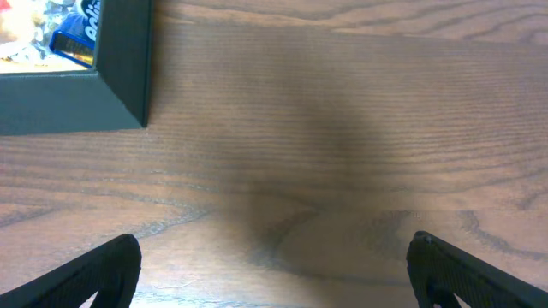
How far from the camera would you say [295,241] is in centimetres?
21.0

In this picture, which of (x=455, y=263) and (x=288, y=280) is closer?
(x=455, y=263)

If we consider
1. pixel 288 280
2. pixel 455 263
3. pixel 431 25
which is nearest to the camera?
pixel 455 263

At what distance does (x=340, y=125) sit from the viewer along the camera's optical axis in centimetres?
24.6

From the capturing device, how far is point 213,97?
0.24m

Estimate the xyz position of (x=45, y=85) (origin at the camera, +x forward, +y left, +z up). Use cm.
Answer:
(15.9, 13.1, 3.9)

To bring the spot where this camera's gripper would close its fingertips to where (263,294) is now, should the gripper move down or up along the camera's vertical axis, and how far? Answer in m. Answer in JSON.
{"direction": "down", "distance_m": 0.066}

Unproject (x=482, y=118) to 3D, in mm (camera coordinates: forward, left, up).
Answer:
(262, -201, 33)

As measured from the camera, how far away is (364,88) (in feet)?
0.86

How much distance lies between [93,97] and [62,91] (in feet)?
0.05

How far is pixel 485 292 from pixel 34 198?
0.866 ft

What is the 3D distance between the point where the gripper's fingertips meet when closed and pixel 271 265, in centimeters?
11.8

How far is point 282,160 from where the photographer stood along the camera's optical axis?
0.23m

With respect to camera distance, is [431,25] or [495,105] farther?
[431,25]

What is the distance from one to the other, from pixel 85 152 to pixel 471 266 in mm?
249

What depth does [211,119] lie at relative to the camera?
0.778 ft

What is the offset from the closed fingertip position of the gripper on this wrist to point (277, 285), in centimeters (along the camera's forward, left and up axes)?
(10.4, -0.5, -6.0)

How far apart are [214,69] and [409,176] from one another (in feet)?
0.64

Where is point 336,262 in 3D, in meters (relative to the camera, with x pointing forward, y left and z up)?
(0.207, -0.049, -0.082)

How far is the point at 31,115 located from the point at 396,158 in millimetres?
281

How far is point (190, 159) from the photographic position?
224mm

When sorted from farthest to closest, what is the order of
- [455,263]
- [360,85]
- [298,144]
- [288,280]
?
[360,85] → [298,144] → [288,280] → [455,263]

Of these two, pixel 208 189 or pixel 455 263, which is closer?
pixel 455 263

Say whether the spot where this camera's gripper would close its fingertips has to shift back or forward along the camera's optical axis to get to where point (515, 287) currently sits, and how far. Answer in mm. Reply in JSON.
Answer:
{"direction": "back", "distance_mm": 34}

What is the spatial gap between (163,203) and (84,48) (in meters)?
0.12

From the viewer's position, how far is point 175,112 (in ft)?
0.78

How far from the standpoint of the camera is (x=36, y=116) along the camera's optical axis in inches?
7.59
